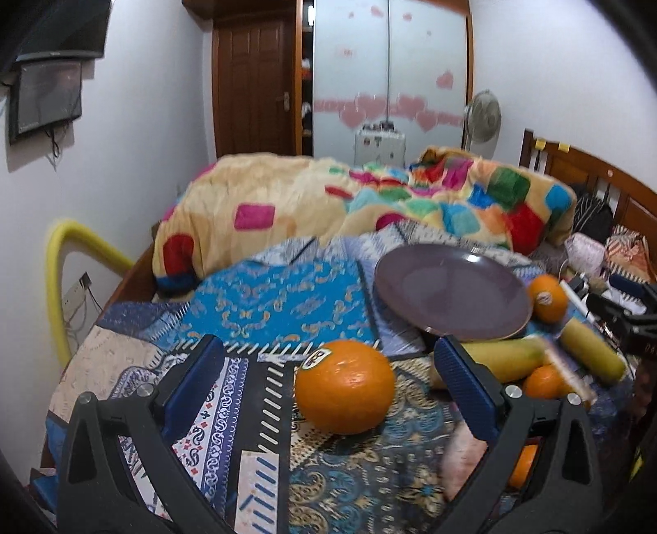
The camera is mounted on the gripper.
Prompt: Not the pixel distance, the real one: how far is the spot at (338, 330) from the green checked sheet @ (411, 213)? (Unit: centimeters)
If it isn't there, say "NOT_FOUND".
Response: NOT_FOUND

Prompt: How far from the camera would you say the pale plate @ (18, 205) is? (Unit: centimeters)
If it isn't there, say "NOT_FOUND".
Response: NOT_FOUND

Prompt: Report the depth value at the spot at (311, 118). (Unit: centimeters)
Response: 178 centimetres

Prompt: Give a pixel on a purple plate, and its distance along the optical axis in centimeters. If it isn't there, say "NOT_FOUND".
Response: (452, 288), 28 centimetres

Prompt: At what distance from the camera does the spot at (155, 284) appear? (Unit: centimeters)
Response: 53 centimetres

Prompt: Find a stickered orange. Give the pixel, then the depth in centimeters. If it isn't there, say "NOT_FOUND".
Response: (344, 386), 13 centimetres

